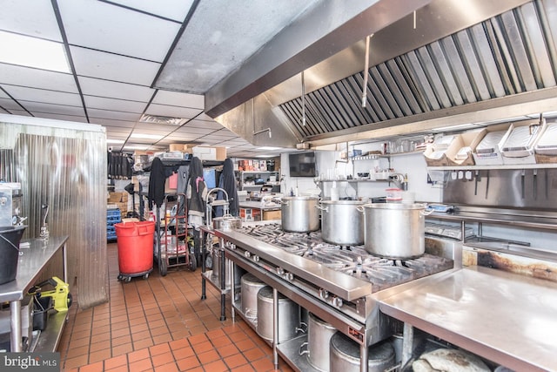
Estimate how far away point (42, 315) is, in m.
2.496
